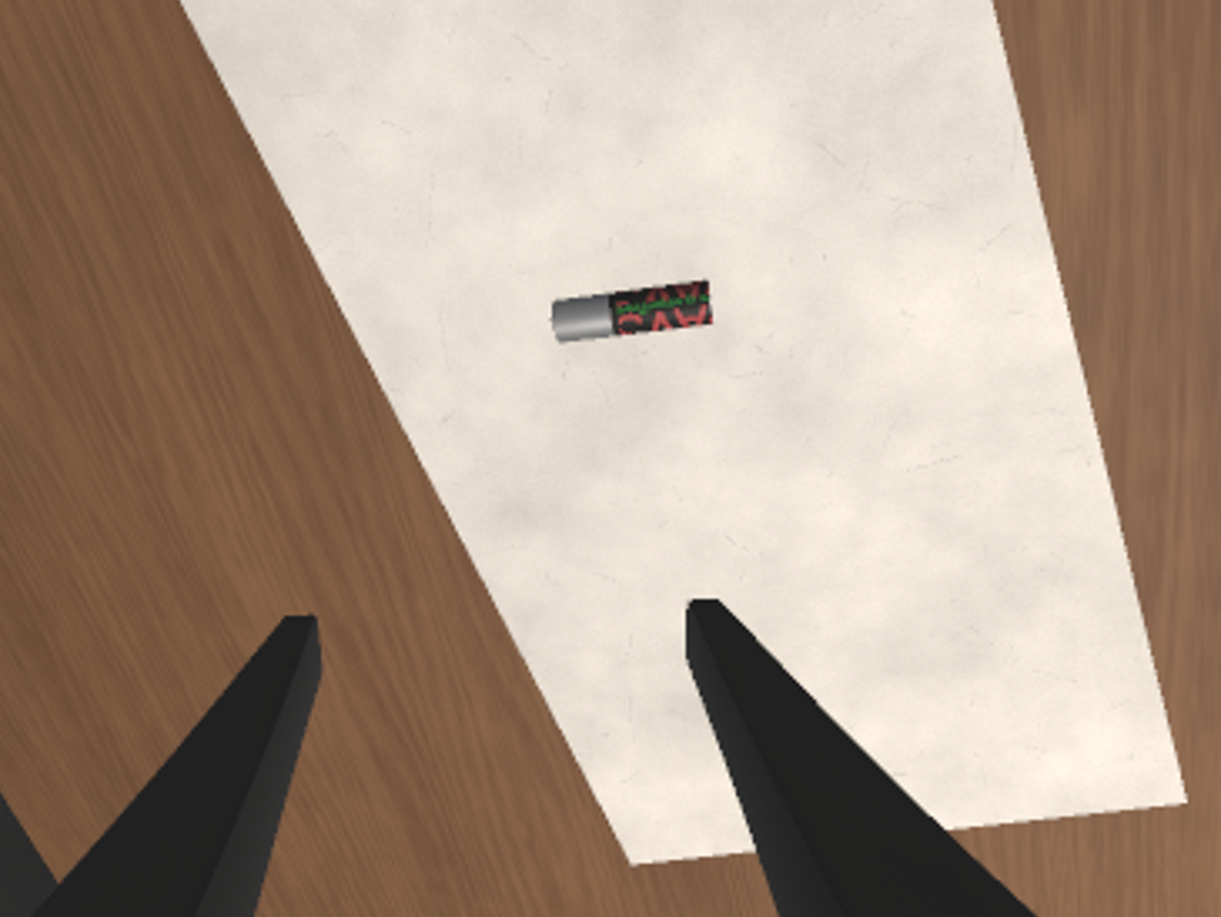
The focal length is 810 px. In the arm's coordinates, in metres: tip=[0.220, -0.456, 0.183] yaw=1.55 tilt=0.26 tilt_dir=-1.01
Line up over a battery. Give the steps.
Battery: pixel (633, 312)
Where the gripper would land: (583, 332)
Offset right in the image ≈ 0.017 m
Offset up in the image ≈ 0.012 m
Image right, in the arm's axes = (cos(yaw), sin(yaw)) = (cos(1.55), sin(1.55)) = (0.021, 1.000)
Image up, in the arm's axes = (-sin(yaw), cos(yaw)) = (-1.000, 0.021)
Move = offset right × image right + offset up × image up = 0.017 × (0.021, 1.000) + 0.012 × (-1.000, 0.021) = (-0.012, 0.017) m
New position = tip + move = (0.220, -0.456) + (-0.012, 0.017) = (0.208, -0.439) m
Length of the move = √((-0.012)² + 0.017²) = 0.021 m
Lined up before moving (within 0.02 m)? 0.021 ≥ 0.02, so no
